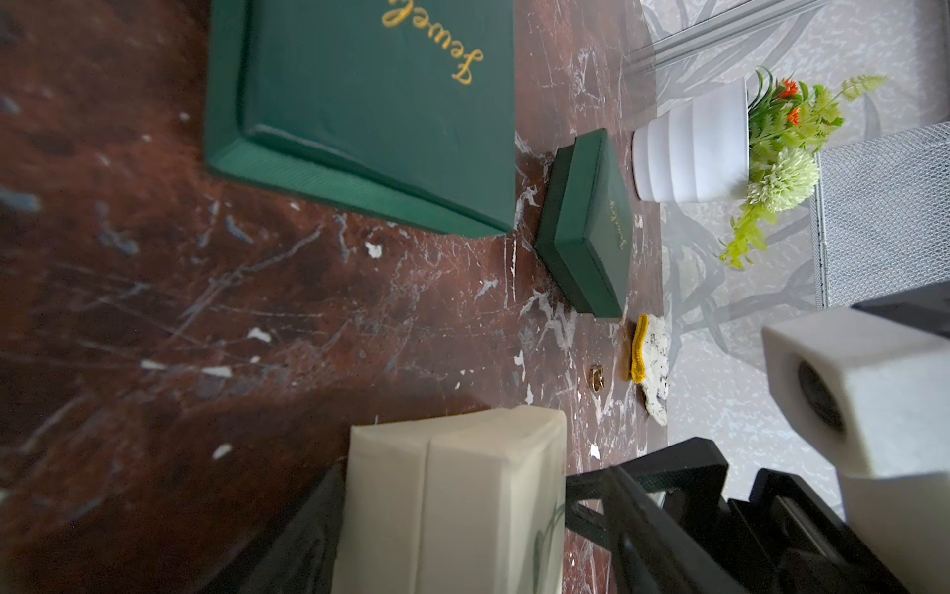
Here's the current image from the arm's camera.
Query: In a straight line, how far is the yellow fuzzy strip seen at <639, 350> from the fingertips?
Result: 35.7 centimeters
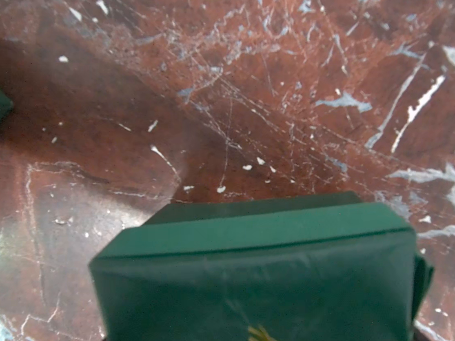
Query: In a straight line, how far is the lift-off lid box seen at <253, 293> from the fingertips?
Result: 3.4 centimeters
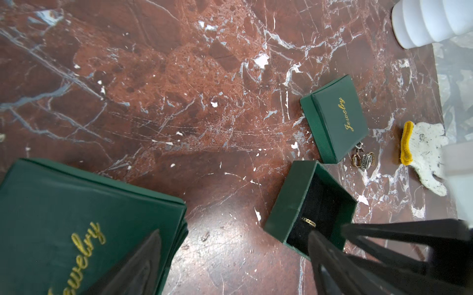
Query: In a straight line, how far is the bigger green Jewelry box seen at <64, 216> from the fingertips?
Result: 8.7 centimeters
